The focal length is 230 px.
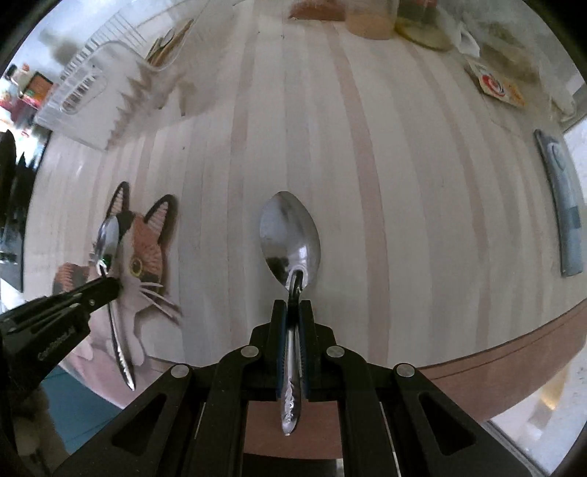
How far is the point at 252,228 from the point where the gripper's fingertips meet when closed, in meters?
0.056

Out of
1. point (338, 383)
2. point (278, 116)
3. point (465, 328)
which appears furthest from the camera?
point (278, 116)

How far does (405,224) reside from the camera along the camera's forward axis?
0.398 ft

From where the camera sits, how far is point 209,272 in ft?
0.440

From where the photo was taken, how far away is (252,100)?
147 mm

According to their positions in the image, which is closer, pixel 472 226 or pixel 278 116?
pixel 472 226

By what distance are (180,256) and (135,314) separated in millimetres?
65

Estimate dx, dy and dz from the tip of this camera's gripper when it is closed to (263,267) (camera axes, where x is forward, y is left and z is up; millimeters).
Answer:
(1, 18, 26)

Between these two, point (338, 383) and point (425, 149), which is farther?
point (425, 149)

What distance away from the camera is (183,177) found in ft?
0.479

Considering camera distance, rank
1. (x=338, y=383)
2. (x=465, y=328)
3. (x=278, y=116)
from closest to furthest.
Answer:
1. (x=338, y=383)
2. (x=465, y=328)
3. (x=278, y=116)

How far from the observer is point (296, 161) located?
13.5 cm

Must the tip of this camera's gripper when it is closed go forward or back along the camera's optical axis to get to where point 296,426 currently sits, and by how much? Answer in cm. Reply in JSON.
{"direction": "back", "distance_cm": 2.4}

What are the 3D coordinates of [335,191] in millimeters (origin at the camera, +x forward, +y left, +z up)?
(130, -24, 34)

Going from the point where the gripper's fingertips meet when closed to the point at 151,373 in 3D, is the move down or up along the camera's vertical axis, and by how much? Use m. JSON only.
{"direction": "down", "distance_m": 0.059}

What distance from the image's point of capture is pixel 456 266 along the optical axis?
114mm

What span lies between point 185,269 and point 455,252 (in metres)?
0.173

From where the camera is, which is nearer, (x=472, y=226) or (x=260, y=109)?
(x=472, y=226)

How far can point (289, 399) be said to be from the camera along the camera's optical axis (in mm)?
108

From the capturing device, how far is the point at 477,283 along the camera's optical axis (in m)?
0.110

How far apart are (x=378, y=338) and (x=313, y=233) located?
0.231 feet

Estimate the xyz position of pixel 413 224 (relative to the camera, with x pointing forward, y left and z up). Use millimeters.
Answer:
(121, -71, 15)

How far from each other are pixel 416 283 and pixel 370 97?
0.137 m

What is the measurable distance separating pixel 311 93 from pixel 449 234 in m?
0.139

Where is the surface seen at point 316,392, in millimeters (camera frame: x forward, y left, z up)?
(62, -7, -45)

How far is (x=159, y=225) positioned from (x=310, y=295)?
4.62 inches

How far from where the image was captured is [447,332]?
10.9 cm
